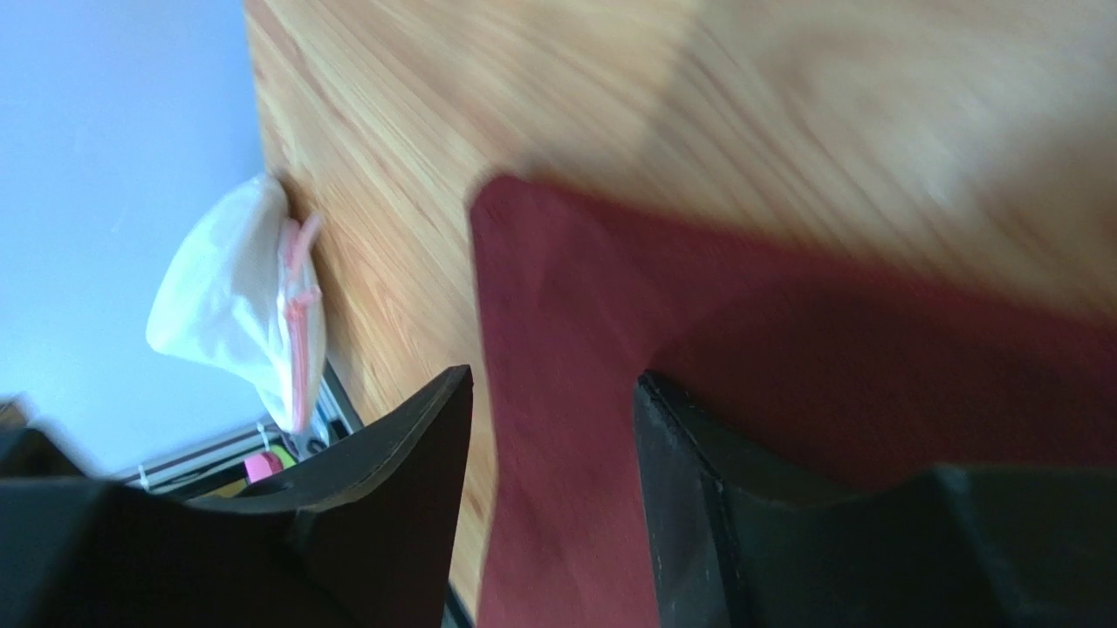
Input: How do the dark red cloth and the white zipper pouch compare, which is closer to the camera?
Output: the dark red cloth
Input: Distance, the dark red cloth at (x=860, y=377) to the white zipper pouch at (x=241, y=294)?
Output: 0.372m
